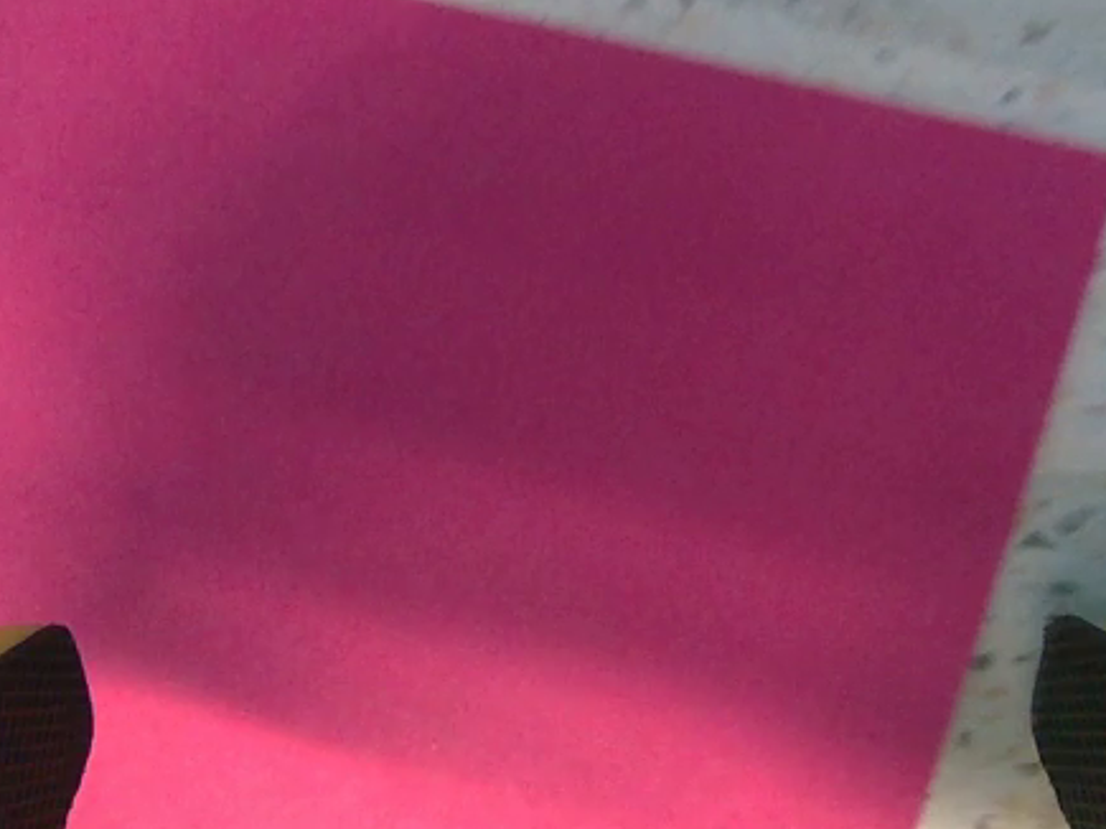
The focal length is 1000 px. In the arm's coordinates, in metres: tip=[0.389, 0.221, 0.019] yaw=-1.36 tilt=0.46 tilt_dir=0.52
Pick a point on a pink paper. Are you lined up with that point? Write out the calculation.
Pink paper: pixel (502, 423)
Going straight down, the gripper lands at: (576, 638)
Error right in the picture ≈ -0.008 m
Error up in the picture ≈ 0.022 m
Picture right, in the arm's axes = (cos(yaw), sin(yaw)) = (cos(-1.36), sin(-1.36)) = (0.209, -0.978)
Picture up, in the arm's axes = (-sin(yaw), cos(yaw)) = (0.978, 0.209)
Move = error right * picture right + error up * picture up = -0.008 * (0.209, -0.978) + 0.022 * (0.978, 0.209) = (0.020, 0.012) m
New position = tip + move = (0.389, 0.221) + (0.020, 0.012) = (0.409, 0.233) m
Length of the move = sqrt(0.020^2 + 0.012^2) = 0.023 m
Lined up (within 0.02 m)? 0.023 >= 0.02, so no
